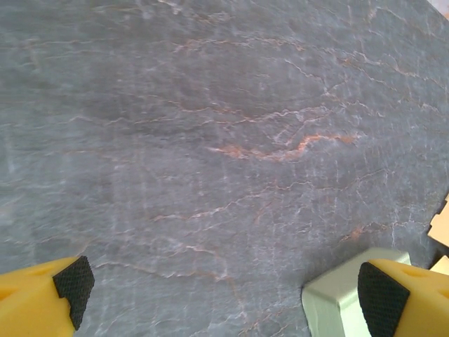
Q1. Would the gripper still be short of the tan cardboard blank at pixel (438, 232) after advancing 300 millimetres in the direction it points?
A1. no

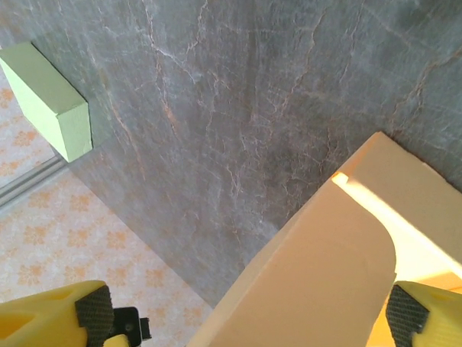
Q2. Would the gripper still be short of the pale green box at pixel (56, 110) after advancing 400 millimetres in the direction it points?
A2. no

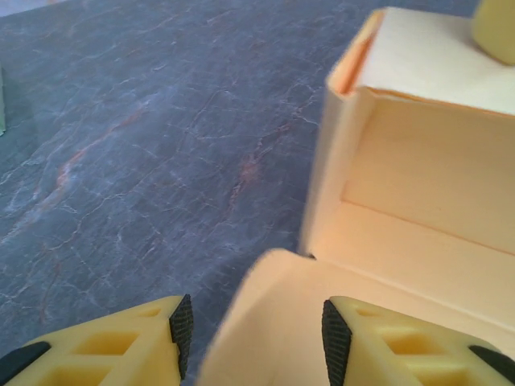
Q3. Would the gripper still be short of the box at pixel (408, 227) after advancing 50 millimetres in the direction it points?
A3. yes

